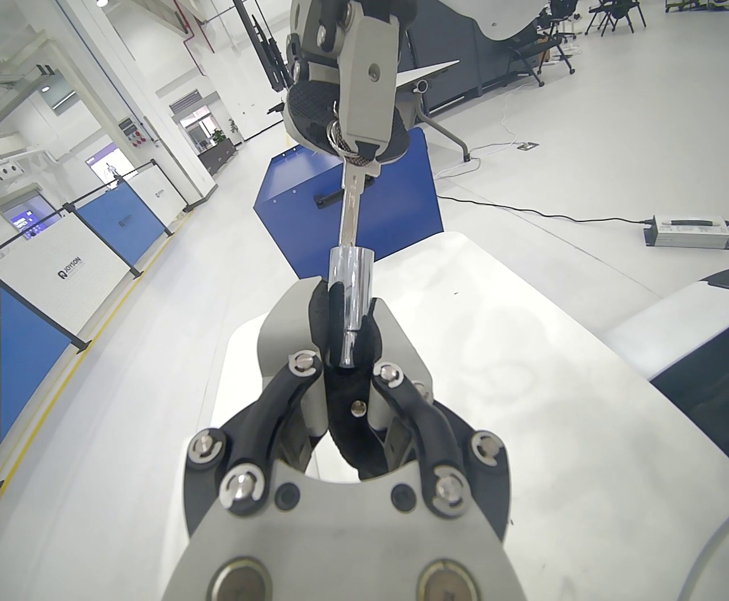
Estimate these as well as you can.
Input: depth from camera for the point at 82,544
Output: 1.07 meters
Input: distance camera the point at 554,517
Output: 0.23 meters
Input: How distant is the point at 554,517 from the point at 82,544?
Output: 1.85 meters
